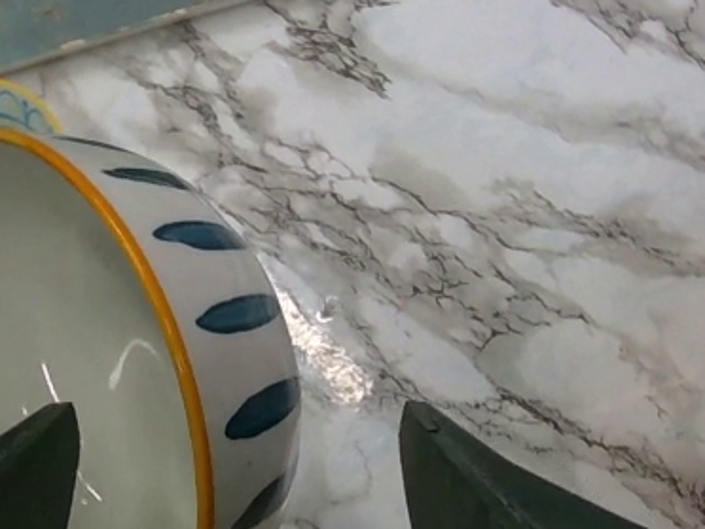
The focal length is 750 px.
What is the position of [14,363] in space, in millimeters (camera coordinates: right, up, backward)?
(-86, -25, -179)

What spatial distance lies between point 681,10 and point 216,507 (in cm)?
38.3

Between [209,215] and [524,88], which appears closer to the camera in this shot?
[209,215]

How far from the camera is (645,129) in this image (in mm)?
384

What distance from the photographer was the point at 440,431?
0.407 feet

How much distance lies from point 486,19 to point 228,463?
13.63 inches

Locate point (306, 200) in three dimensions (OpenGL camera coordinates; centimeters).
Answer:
(-2.4, 3.2, -38.2)

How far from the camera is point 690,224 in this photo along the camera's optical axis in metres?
0.366

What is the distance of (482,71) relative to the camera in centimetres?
40.0

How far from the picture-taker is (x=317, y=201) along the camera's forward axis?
38.1 cm

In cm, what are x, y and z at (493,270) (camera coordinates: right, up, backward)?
(6.6, -0.3, -36.4)

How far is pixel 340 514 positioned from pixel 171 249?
0.783ft

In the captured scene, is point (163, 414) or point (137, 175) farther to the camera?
point (163, 414)

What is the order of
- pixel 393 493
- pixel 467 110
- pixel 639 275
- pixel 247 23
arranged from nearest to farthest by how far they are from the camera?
pixel 393 493 < pixel 639 275 < pixel 467 110 < pixel 247 23

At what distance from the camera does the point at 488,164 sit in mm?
382

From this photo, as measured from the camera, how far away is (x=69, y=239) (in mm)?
169

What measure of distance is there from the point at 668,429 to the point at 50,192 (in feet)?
0.930

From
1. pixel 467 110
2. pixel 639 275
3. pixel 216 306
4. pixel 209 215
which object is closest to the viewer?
pixel 216 306

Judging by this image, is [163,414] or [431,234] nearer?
[163,414]

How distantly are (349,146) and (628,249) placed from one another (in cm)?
14.3

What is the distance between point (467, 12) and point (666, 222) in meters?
0.150

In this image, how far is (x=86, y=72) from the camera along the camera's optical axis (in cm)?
41.7

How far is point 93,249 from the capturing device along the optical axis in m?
0.168
